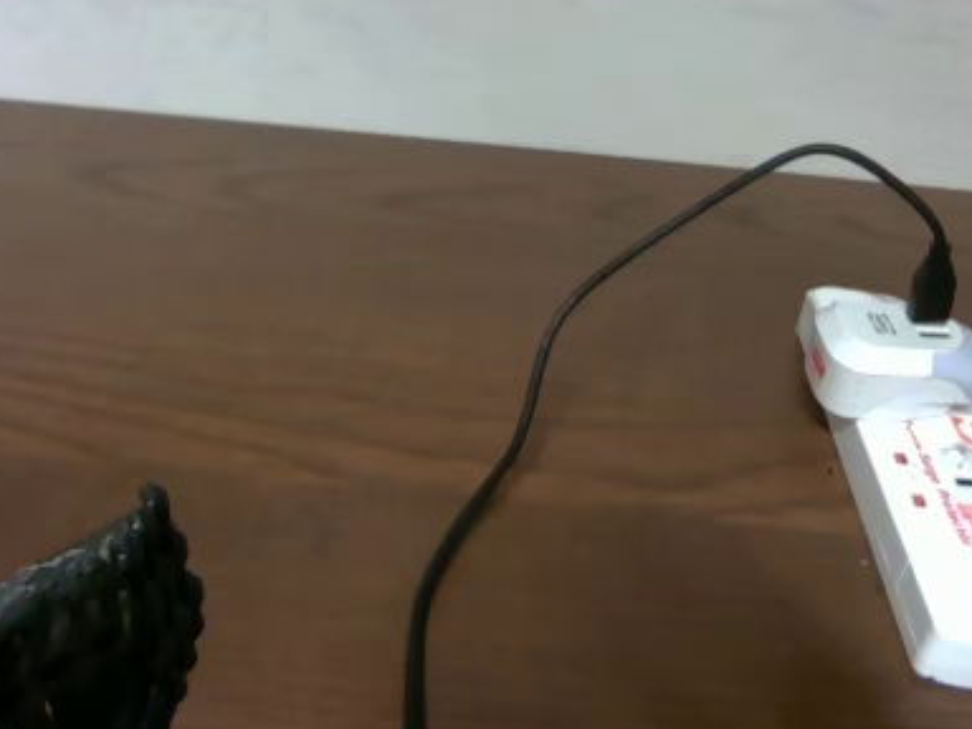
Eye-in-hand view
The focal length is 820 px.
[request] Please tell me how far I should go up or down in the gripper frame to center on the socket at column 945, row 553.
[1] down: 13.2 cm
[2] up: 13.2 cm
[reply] 1
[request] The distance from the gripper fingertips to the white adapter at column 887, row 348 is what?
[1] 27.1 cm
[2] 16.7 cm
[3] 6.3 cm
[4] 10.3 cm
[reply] 1
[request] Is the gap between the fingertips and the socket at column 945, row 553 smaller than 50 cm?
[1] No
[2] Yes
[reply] 2
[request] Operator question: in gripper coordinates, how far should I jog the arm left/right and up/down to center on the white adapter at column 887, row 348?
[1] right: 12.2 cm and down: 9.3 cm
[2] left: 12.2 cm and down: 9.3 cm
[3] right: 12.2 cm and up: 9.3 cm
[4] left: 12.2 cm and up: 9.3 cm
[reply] 1
